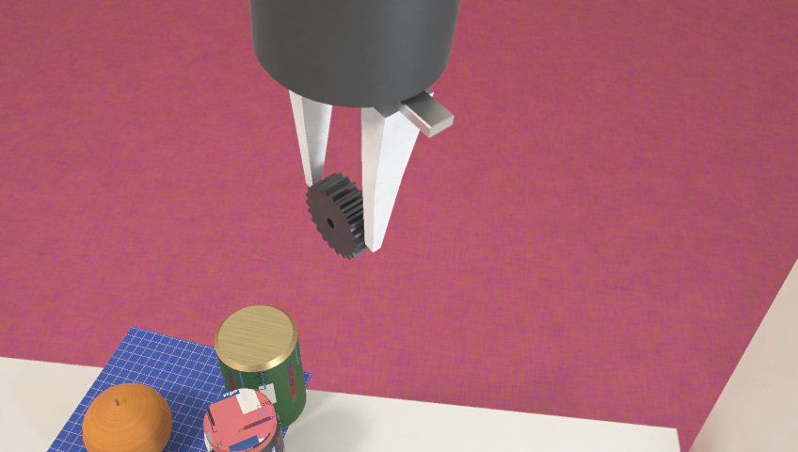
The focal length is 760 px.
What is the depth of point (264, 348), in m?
0.66
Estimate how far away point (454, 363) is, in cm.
158.8
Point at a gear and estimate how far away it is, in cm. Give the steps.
Position in the image: (339, 214)
Edge pixels: (324, 179), (361, 253)
Size in pixels = √((361 − 324)² + (253 − 179)²) = 83 px
True size ≈ 4.5 cm
Distance = focal length × true size ÷ size in pixels = 760 × 4.5 ÷ 83 = 41.2 cm
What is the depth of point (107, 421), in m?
0.66
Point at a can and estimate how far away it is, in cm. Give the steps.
Position in the image: (263, 358)
Edge pixels: (222, 373), (301, 362)
Size in pixels = √((301 − 222)² + (373 − 362)²) = 80 px
True size ≈ 7.0 cm
Distance = focal length × true size ÷ size in pixels = 760 × 7.0 ÷ 80 = 66.5 cm
